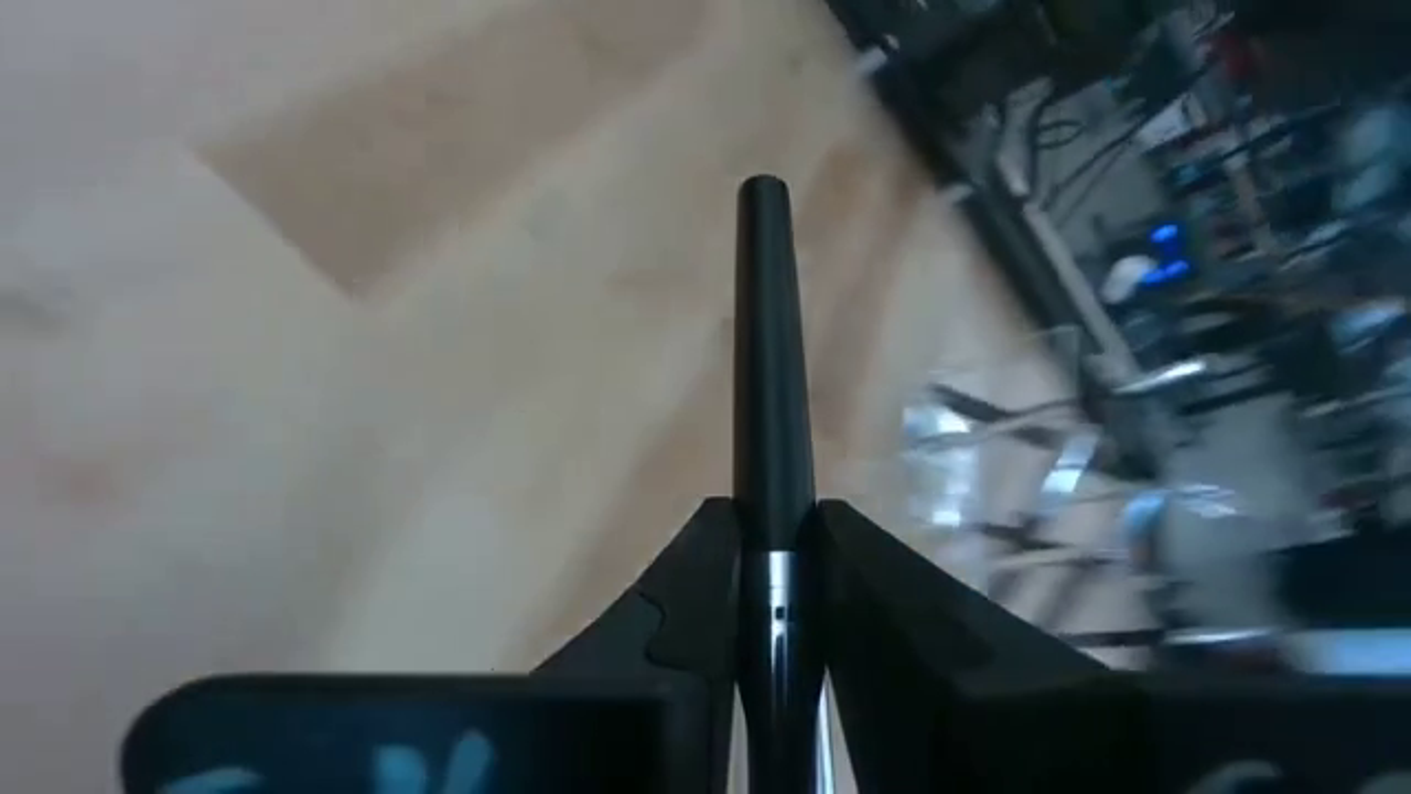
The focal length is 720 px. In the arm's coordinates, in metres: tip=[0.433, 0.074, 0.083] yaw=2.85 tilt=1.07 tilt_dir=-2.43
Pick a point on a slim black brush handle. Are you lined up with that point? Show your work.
Slim black brush handle: at (763, 378)
Spot straight below the gripper: (466, 607)
Gap right in the picture ≈ -0.010 m, ignoring height (the point only appears right of the landing spot because of the viewpoint)
Gap up in the picture ≈ 0.018 m
Picture right, in the arm's axes = (cos(yaw), sin(yaw)) = (cos(2.85), sin(2.85)) = (-0.958, 0.287)
Picture up, in the arm's axes = (-sin(yaw), cos(yaw)) = (-0.287, -0.958)
Move = gap right × picture right + gap up × picture up = -0.010 × (-0.958, 0.287) + 0.018 × (-0.287, -0.958) = (0.004, -0.020) m
Target = tip + move = (0.433, 0.074) + (0.004, -0.020) = (0.437, 0.054) m
Length of the move = √(0.004² + (-0.020)²) = 0.02040 m
Lined up (within 0.02 m)? 0.02040 ≥ 0.02, so no
